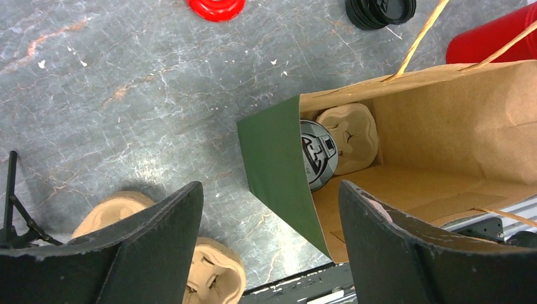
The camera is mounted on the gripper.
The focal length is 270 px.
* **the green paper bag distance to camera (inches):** 11.8
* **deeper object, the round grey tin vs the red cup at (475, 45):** red cup
